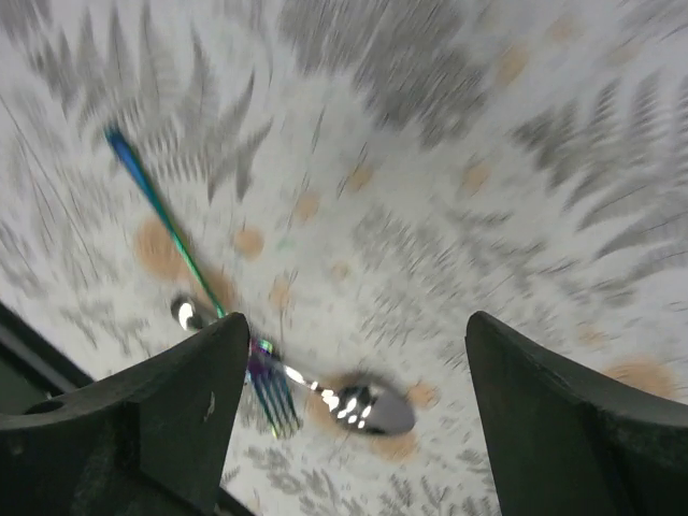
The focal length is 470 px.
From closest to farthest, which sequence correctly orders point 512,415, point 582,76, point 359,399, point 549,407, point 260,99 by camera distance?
point 549,407
point 512,415
point 582,76
point 260,99
point 359,399

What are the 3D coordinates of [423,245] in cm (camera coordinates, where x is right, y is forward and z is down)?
(4.4, 25.9, -0.7)

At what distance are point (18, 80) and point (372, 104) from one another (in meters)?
0.22

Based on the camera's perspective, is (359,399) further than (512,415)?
Yes

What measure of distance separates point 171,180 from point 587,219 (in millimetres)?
235

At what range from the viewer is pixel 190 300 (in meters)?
0.30

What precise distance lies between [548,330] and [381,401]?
0.350ft

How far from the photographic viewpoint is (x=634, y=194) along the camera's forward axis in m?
0.23

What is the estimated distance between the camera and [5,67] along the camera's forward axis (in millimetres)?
285

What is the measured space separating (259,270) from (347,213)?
65 millimetres

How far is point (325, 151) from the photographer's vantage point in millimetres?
258

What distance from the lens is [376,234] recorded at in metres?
0.26

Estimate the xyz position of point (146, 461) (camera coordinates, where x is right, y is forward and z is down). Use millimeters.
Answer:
(-34, 80, 35)

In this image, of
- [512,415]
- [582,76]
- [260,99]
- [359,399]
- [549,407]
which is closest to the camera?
[549,407]

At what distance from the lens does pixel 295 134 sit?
0.26 m

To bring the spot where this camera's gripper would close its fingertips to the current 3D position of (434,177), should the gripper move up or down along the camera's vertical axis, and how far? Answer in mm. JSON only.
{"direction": "up", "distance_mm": 63}

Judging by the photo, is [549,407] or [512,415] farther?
[512,415]

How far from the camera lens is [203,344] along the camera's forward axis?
11.0 cm

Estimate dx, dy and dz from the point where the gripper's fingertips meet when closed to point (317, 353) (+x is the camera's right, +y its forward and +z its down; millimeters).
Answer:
(-20, 138, 39)

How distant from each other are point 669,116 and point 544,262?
0.300 ft

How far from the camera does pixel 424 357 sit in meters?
0.27

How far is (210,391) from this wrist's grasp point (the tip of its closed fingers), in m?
0.05

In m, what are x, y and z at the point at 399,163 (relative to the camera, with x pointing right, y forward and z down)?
(0.030, 0.251, -0.051)

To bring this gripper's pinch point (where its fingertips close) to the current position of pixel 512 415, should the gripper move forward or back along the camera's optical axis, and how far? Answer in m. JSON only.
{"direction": "back", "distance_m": 0.045}

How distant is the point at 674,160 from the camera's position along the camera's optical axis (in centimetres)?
22.4

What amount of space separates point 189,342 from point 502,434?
3.15 inches

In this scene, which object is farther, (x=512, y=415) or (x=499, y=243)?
(x=499, y=243)
